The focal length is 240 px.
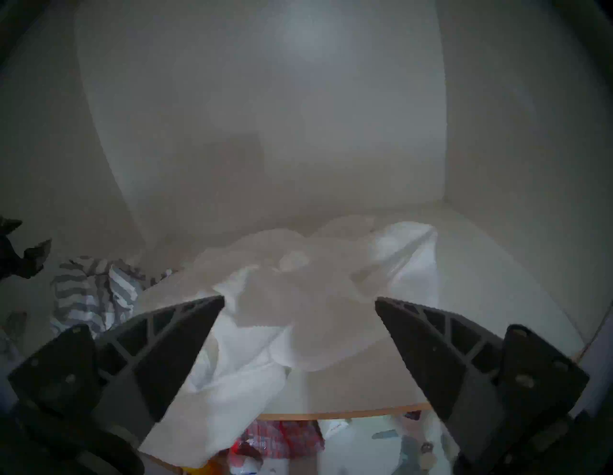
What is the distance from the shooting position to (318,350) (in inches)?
9.31

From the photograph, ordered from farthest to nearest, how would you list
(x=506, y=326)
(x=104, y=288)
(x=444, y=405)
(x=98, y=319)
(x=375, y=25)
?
(x=375, y=25)
(x=104, y=288)
(x=98, y=319)
(x=506, y=326)
(x=444, y=405)

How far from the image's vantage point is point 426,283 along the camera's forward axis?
34.2 centimetres

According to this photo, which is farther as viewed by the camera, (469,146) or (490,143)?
(469,146)

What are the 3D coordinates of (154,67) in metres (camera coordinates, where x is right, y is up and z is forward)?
(-0.372, 0.419, 0.496)

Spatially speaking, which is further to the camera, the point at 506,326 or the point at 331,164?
the point at 331,164

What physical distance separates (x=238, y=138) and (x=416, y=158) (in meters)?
0.462

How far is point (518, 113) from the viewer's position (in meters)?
0.295

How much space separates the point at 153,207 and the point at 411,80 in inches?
31.46

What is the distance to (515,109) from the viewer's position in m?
0.298

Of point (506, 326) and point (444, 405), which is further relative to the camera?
point (506, 326)

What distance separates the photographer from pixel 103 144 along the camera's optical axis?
23.38 inches

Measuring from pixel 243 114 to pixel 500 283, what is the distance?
0.634 metres

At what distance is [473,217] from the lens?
19.50 inches

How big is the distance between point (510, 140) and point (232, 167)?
615 mm

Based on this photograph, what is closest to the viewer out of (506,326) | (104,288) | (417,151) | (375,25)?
(506,326)

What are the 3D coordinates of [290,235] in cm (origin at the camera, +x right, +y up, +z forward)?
(-2.1, -0.2, 38.0)

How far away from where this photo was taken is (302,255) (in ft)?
0.871

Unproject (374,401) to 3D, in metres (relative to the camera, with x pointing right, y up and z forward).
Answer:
(0.075, -0.177, 0.225)

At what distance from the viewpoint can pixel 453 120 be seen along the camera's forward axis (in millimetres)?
497

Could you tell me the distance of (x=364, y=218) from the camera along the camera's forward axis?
595 mm

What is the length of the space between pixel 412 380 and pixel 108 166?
0.887 metres

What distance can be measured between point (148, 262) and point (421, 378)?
74.0 centimetres
